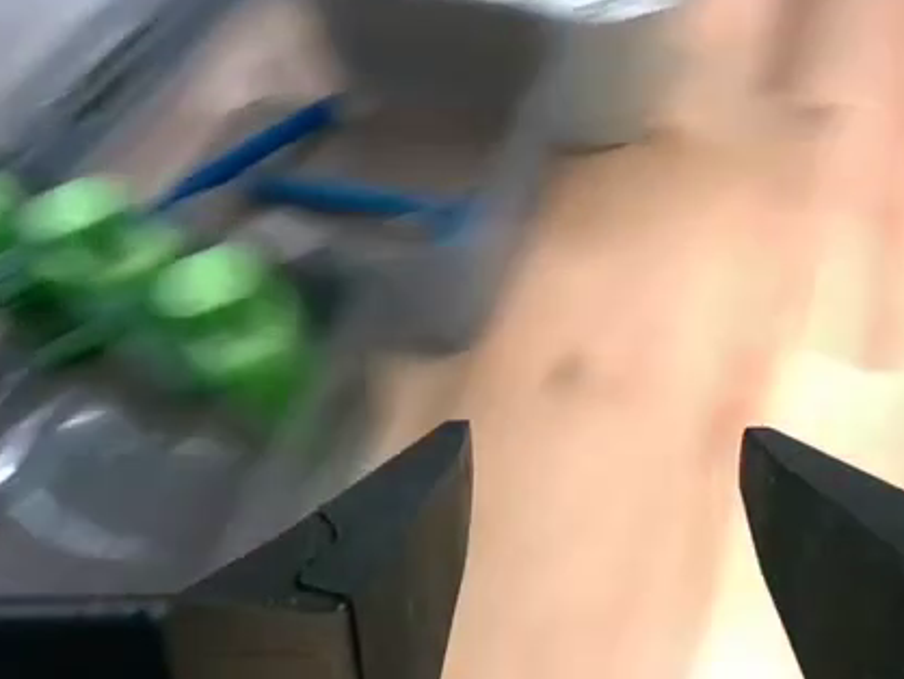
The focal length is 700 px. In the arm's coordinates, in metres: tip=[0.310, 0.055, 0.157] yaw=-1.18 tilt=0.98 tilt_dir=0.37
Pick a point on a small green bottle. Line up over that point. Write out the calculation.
Small green bottle: at (228, 310)
Where the gripper would land: (569, 653)
Offset right in the picture: about -0.097 m
Offset up in the picture: about 0.069 m
Picture right, in the arm's axes = (cos(yaw), sin(yaw)) = (cos(-1.18), sin(-1.18)) = (0.381, -0.925)
Picture up, in the arm's axes = (-sin(yaw), cos(yaw)) = (0.925, 0.381)
Move = offset right * picture right + offset up * picture up = -0.097 * (0.381, -0.925) + 0.069 * (0.925, 0.381) = (0.027, 0.116) m
Target = tip + move = (0.310, 0.055) + (0.027, 0.116) = (0.337, 0.171) m
Length of the move = sqrt(0.027^2 + 0.116^2) = 0.119 m
Lined up before moving (within 0.02 m)? 0.119 >= 0.02, so no
